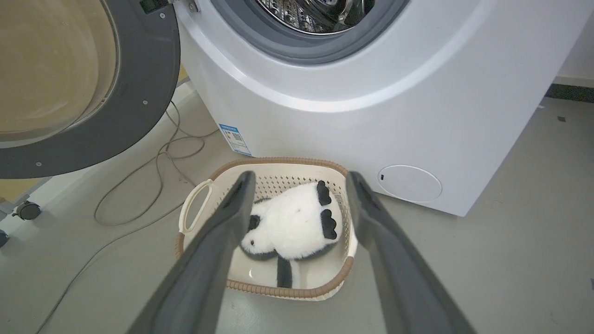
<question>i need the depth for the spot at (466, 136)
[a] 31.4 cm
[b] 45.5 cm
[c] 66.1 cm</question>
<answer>a</answer>
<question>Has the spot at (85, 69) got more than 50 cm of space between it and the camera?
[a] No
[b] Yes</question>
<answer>a</answer>
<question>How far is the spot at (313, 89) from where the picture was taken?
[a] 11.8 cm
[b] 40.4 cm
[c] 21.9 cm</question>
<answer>b</answer>
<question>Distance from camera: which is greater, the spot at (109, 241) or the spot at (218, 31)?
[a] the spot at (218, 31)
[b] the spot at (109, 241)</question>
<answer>b</answer>
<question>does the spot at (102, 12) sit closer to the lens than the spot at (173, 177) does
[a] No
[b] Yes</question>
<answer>b</answer>
